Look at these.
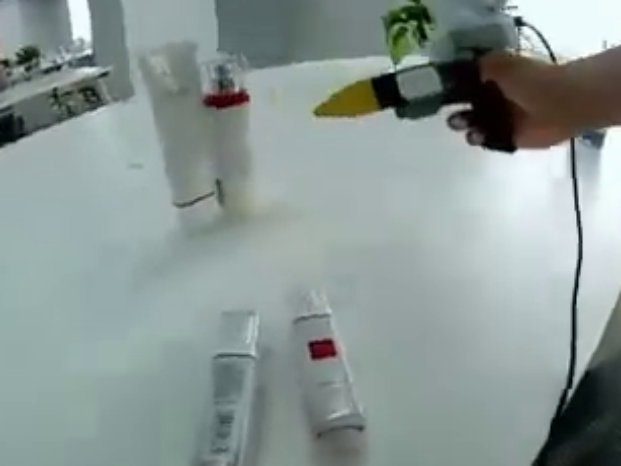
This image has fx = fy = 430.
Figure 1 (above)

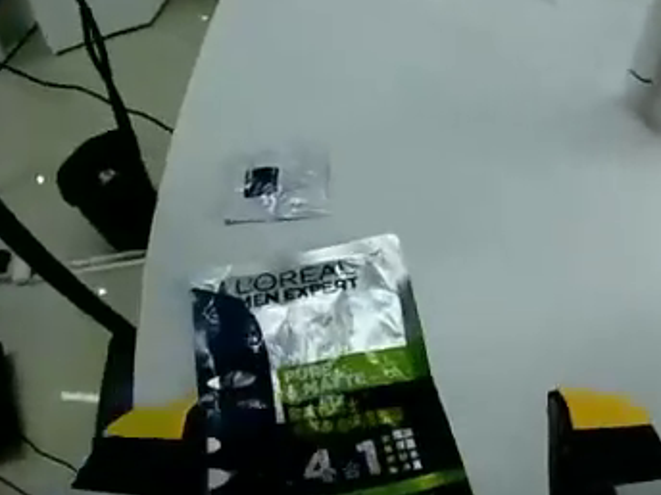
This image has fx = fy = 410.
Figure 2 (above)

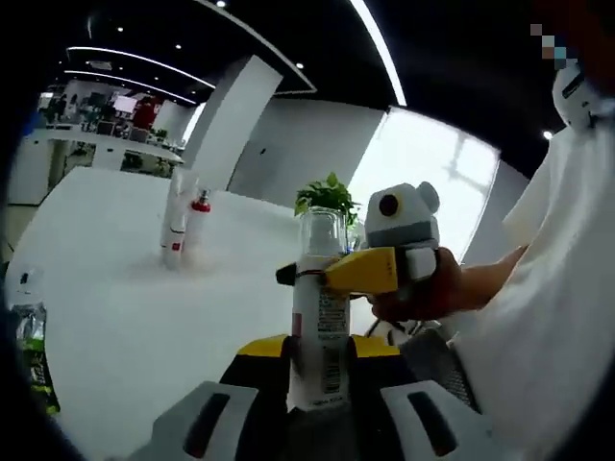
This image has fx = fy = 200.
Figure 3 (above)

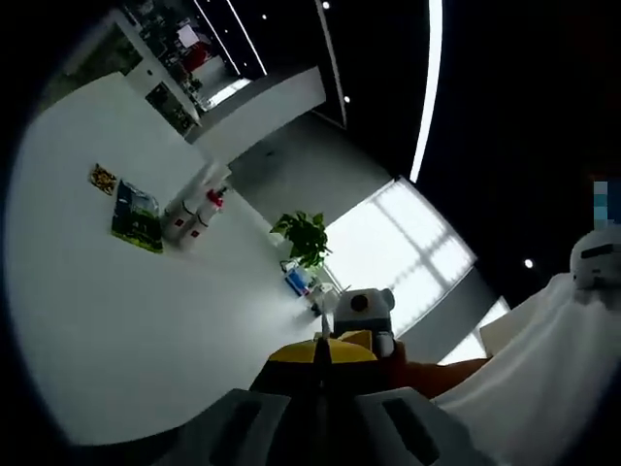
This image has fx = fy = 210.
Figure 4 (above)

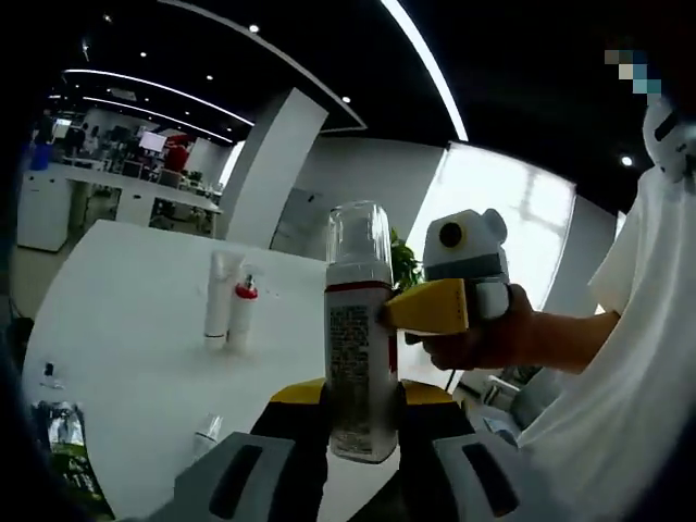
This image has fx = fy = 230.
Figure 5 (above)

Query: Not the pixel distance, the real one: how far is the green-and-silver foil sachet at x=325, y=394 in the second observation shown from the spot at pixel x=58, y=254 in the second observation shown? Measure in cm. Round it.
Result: 143
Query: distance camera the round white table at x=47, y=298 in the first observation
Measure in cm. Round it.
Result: 32
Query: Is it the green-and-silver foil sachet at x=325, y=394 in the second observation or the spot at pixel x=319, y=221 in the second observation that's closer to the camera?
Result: green-and-silver foil sachet at x=325, y=394 in the second observation
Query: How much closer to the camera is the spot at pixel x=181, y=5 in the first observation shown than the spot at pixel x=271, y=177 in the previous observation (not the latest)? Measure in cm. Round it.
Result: 58
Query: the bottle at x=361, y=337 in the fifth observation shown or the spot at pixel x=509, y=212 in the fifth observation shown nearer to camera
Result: bottle at x=361, y=337 in the fifth observation shown
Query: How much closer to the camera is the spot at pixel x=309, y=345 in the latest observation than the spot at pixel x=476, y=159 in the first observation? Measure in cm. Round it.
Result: 9
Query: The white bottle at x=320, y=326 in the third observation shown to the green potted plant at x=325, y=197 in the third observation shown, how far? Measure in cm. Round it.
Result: 107
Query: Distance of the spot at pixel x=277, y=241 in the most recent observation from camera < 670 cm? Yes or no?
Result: yes
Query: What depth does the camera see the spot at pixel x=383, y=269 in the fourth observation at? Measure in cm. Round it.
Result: 248
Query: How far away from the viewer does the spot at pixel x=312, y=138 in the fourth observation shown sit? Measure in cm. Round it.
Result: 320
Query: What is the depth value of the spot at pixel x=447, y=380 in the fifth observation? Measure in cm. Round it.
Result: 60
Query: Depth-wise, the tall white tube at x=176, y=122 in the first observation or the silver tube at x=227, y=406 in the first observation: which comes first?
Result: silver tube
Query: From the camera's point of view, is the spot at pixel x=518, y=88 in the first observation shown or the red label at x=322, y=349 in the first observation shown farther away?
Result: spot at pixel x=518, y=88 in the first observation shown
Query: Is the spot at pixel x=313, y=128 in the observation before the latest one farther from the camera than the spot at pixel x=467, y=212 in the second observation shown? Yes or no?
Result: yes
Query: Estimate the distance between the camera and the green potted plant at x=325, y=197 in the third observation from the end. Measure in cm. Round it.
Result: 113
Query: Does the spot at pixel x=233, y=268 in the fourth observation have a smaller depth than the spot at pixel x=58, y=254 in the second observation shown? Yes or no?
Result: yes
